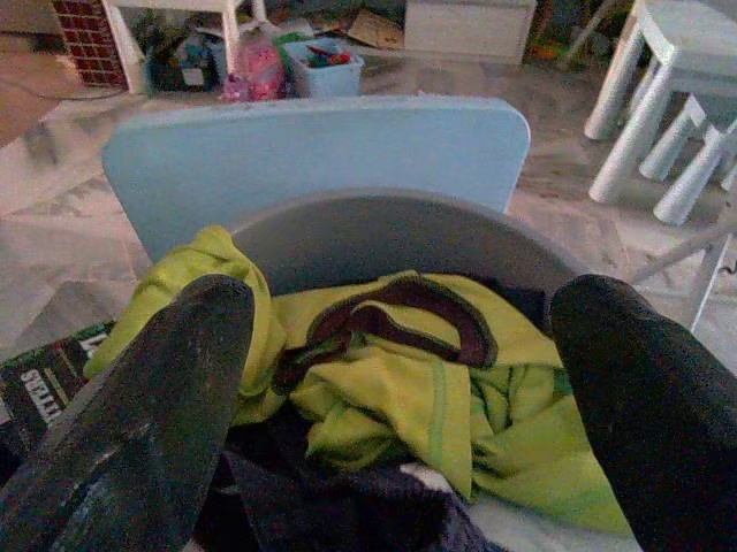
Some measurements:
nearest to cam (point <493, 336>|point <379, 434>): point <379, 434>
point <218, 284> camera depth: 0.092 m
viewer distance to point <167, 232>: 0.431 m
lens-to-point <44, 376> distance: 0.777 m
